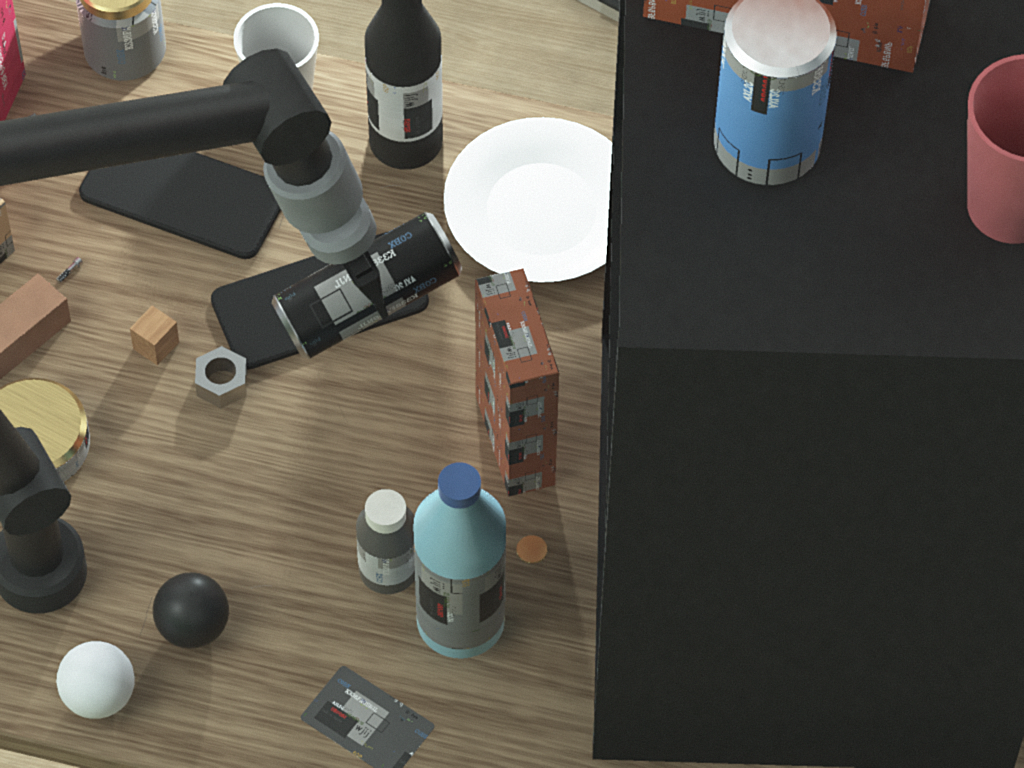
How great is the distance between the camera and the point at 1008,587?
7.995 ft

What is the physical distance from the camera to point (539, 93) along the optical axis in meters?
3.96

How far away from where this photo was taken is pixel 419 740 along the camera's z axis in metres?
2.70

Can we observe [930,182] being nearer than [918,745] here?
Yes

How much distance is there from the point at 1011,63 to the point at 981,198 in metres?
0.08

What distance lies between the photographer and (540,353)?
266.9cm

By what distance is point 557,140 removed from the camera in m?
2.96

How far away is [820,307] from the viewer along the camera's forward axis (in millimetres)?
2203

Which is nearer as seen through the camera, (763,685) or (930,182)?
(930,182)

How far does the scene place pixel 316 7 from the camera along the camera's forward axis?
158.30 inches

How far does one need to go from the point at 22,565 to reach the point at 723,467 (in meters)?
0.64

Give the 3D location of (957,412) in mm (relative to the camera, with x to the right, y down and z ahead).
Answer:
(272, 17, 2241)

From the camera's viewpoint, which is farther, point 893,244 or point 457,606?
point 457,606

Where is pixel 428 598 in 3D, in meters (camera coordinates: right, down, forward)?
(-0.061, 0.156, 2.669)

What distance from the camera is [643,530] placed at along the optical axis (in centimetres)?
238.4

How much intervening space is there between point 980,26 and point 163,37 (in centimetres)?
89.3

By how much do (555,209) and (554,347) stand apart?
127 millimetres
